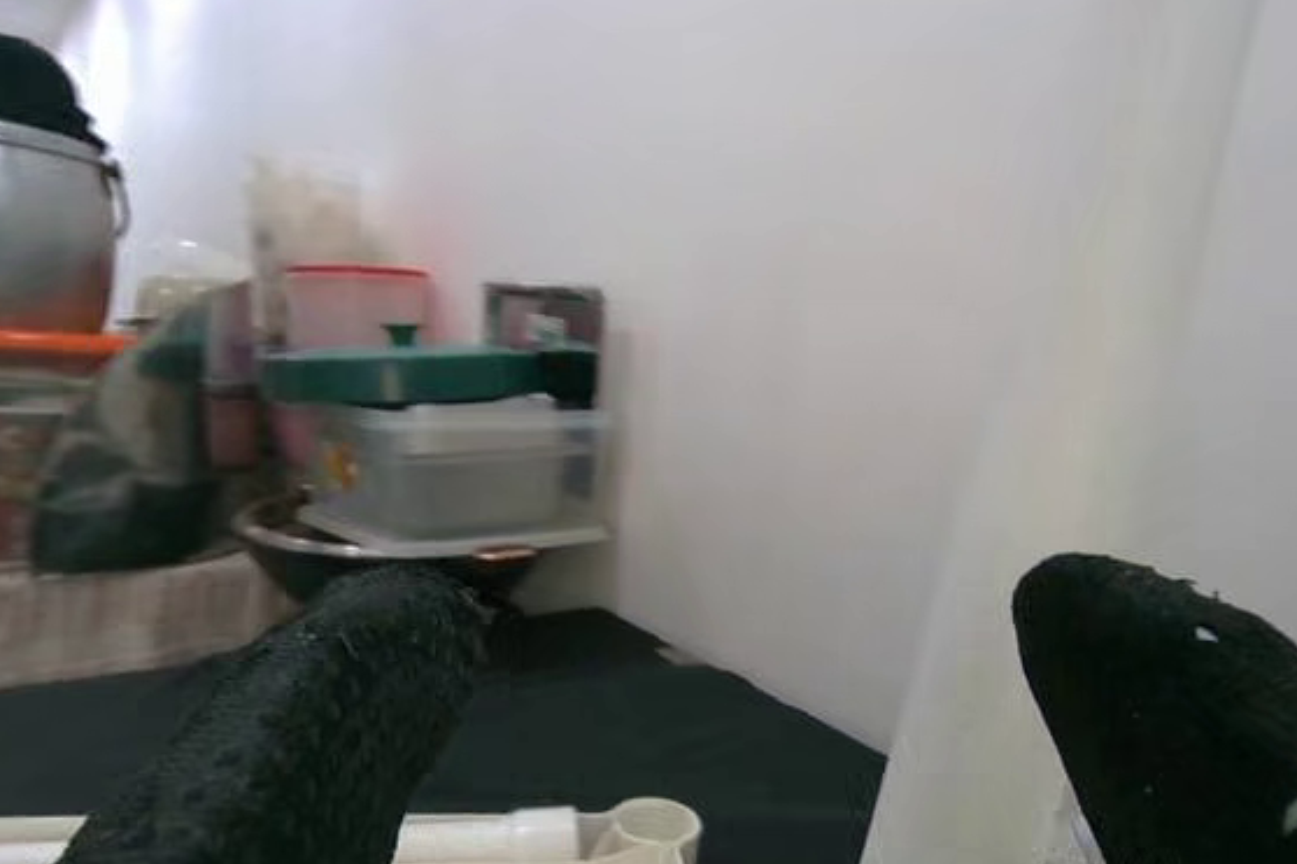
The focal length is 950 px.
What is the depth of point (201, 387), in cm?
117.6
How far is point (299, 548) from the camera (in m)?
0.951
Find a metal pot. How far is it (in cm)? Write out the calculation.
Position in the image: (19, 208)
Endpoints: (10, 326), (23, 126)
Span in pixels = √((23 − 10)² + (326 − 126)²) = 200 px
Physical span ≈ 22.4 cm
Depth = focal length × physical span ÷ span in pixels = 950 × 22.4 ÷ 200 = 106.4 cm
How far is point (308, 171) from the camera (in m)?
1.379
